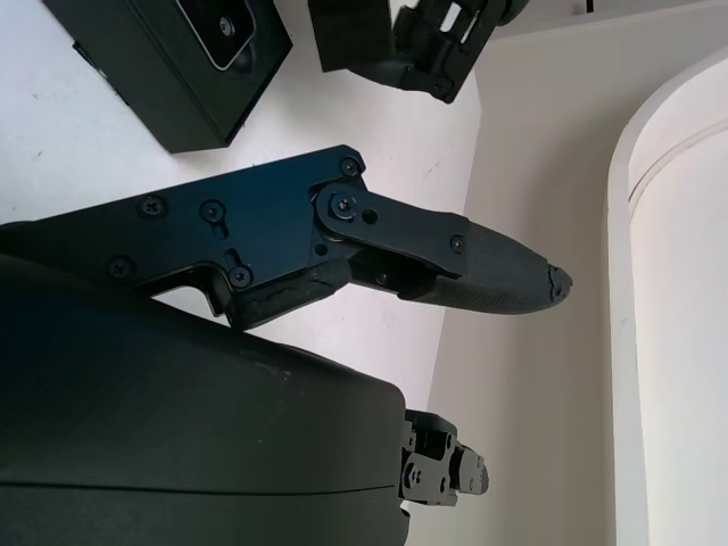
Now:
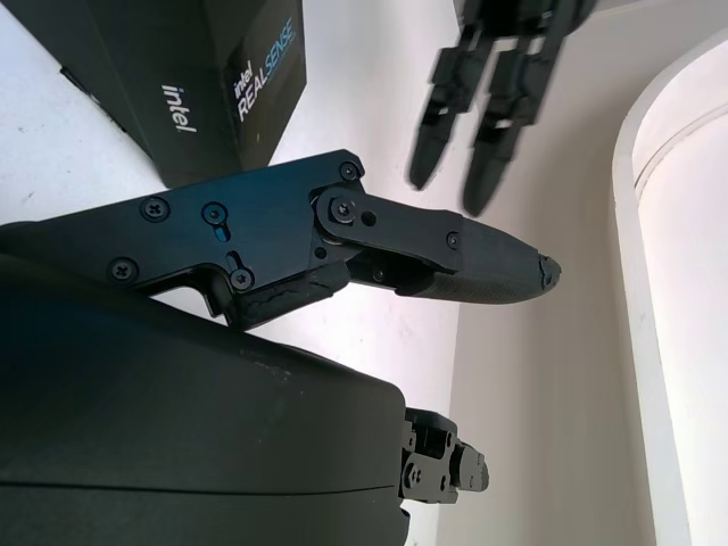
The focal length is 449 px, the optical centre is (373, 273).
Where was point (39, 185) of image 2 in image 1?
[47, 149]
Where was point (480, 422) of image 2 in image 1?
[460, 413]
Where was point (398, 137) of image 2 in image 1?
[398, 129]
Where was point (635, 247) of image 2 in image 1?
[623, 253]
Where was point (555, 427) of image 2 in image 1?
[532, 422]
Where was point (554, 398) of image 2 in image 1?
[534, 395]
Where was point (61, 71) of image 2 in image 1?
[74, 46]
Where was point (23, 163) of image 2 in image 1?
[34, 128]
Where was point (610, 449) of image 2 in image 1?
[583, 447]
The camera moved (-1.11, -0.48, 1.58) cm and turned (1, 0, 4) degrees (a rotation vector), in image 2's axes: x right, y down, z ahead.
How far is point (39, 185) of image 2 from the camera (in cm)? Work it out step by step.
Same point in image 1: (47, 149)
Lens distortion: small
Corrected for the turn = (47, 149) rotated by (-1, 0, -4) degrees = (41, 180)
Parallax in y = 180 - 185 = -5 px, too small to triangulate
Depth ≈ 14.7 cm
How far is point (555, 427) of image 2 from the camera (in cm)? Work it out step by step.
Same point in image 1: (532, 422)
Lens distortion: small
Corrected for the turn = (532, 422) rotated by (-1, 0, -4) degrees = (543, 419)
Parallax in x = 543 - 555 = -12 px
Pixels from centre = 543 - 373 = 170 px
Depth = (focal length * move right - pixels from centre * move ahead) / parallax = (449 * (-1.11) - 170 * 1.58) / (-12) = (-498.39 - 268.6) / (-12) = -766.99 / (-12) = 63.9 cm
